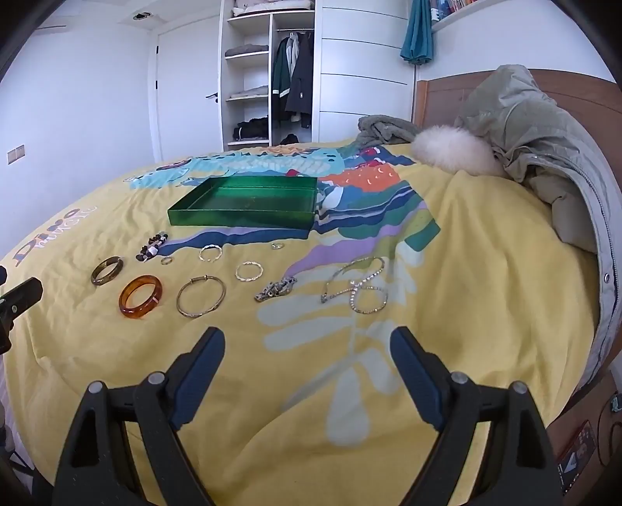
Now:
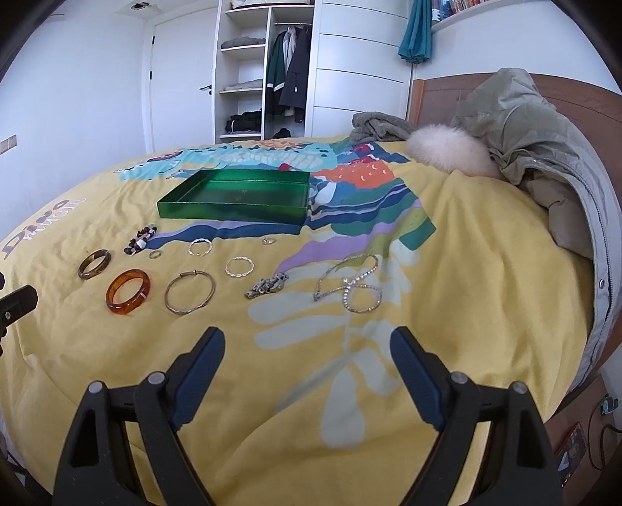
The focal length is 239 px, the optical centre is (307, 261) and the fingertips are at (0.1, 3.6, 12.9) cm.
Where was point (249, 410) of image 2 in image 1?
[257, 409]
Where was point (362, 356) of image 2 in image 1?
[367, 356]
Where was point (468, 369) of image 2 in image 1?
[470, 368]
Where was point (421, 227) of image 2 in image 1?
[426, 228]
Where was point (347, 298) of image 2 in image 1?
[354, 299]
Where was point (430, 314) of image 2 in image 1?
[434, 313]
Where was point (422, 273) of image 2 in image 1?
[427, 273]
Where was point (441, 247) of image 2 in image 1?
[445, 247]
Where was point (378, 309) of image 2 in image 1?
[384, 310]
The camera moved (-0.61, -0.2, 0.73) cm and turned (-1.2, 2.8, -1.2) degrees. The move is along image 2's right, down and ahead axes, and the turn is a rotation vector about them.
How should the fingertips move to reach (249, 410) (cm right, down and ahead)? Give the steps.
In image 1: (257, 409)
Lens distortion: too large to triangulate
Estimated depth: about 16.5 cm
Right of the camera: about -4.8 cm
Down from the camera: about 12.2 cm
From the fingertips = (right, down, depth) - fingertips = (-4.8, 12.2, 16.5) - (0.1, 3.6, 12.9) = (-4.9, 8.6, 3.6) cm
Between the fingers? no
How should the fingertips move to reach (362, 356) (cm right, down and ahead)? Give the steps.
In image 1: (367, 356)
Lens distortion: too large to triangulate
Estimated depth: about 20.1 cm
Right of the camera: about 5.0 cm
Down from the camera: about 8.5 cm
From the fingertips = (right, down, depth) - fingertips = (5.0, 8.5, 20.1) - (0.1, 3.6, 12.9) = (4.9, 4.9, 7.2) cm
Between the fingers? no
